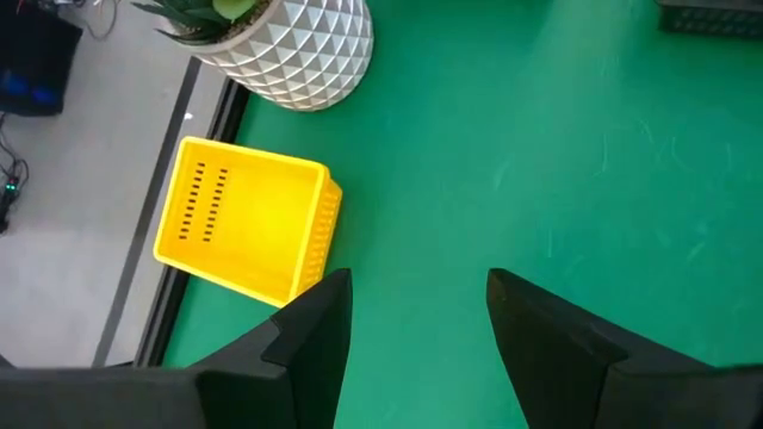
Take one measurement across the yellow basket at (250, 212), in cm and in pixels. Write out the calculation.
Physical size ~ 11.3 cm
Edge pixels: (231, 288), (265, 151)
Apparent size = sqrt((265 - 231)**2 + (288 - 151)**2) = 141 px
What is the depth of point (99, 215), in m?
1.794
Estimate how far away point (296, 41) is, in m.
0.270
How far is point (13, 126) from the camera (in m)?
2.092
